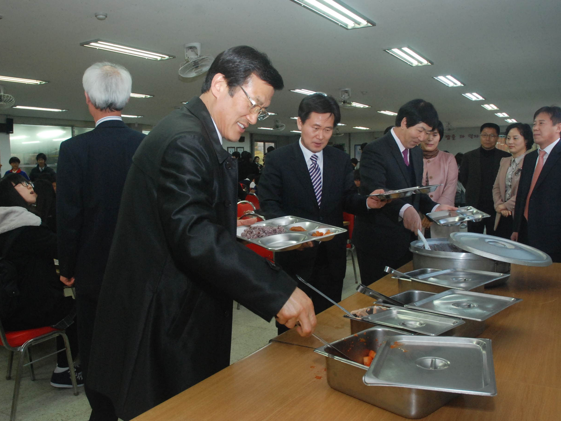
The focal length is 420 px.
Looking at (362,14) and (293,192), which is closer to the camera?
(293,192)

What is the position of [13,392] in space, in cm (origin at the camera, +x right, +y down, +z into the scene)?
(-141, 96, 226)

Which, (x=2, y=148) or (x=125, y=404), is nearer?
(x=125, y=404)

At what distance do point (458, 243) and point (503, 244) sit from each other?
252 mm

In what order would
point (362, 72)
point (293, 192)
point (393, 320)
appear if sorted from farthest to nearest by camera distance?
point (362, 72), point (293, 192), point (393, 320)

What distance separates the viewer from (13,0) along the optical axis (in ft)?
13.1

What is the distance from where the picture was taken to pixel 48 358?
9.24 feet

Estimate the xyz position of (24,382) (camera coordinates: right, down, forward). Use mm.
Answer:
(-1514, 1019, 2522)

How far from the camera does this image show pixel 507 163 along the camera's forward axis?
3.93 metres

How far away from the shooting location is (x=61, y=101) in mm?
9594

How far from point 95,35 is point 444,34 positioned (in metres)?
4.26

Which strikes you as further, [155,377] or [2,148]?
[2,148]

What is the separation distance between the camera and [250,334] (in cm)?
314

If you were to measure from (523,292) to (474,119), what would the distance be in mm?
14276

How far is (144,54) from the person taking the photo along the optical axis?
589cm

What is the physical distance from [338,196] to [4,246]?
5.69 ft

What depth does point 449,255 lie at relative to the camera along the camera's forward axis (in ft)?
5.10

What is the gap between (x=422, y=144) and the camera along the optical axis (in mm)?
3557

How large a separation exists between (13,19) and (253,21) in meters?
2.52

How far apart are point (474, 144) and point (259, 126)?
8.76 m

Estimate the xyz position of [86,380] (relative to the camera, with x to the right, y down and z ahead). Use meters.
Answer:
(-0.57, 0.51, 1.26)

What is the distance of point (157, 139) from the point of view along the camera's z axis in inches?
42.7

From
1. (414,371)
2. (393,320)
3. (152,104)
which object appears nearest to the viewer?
(414,371)
